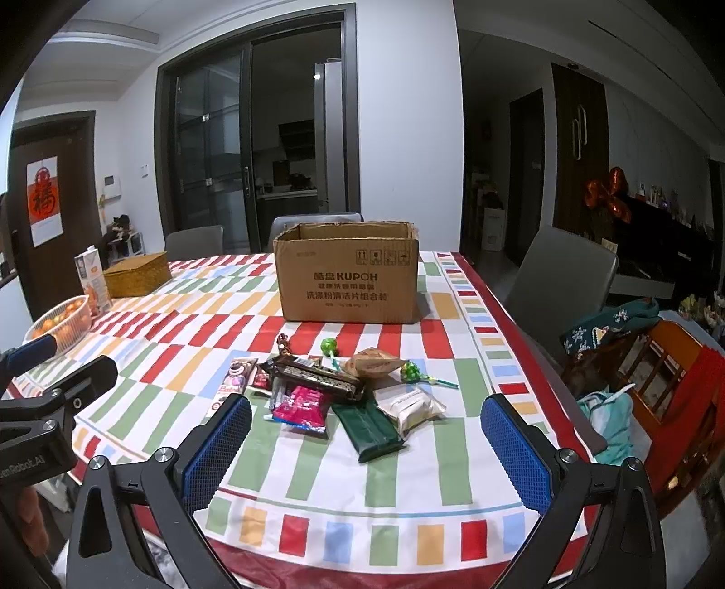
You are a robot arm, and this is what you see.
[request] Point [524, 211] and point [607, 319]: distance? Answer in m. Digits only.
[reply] 2.929
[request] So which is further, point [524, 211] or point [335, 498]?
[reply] point [524, 211]
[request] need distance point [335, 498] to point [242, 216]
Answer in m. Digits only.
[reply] 1.964
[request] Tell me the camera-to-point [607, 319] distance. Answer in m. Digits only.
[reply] 0.473
